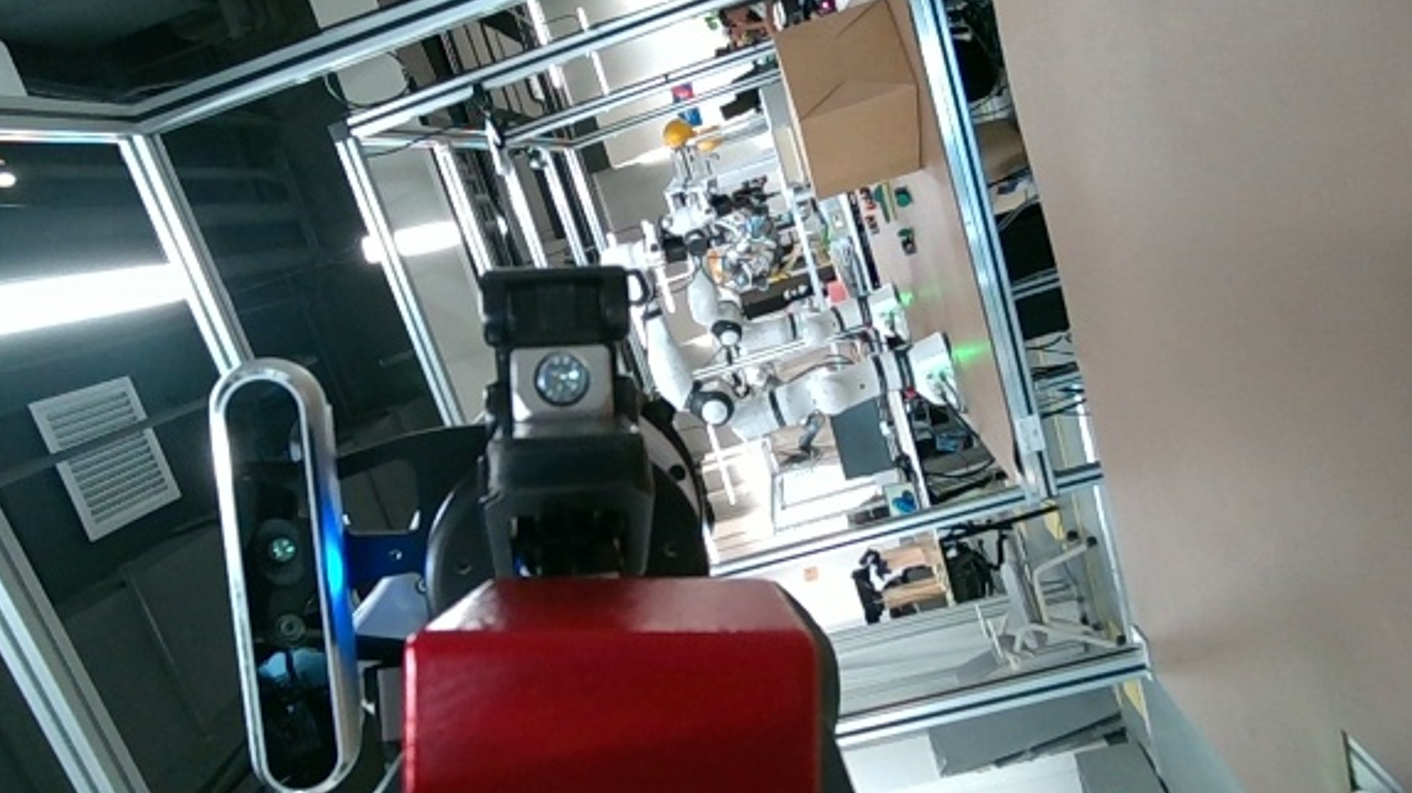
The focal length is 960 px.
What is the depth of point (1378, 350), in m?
0.598
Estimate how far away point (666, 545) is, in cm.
25.5
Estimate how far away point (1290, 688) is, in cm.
89.2
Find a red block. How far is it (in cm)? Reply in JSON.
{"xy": [612, 769], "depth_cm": 12.2}
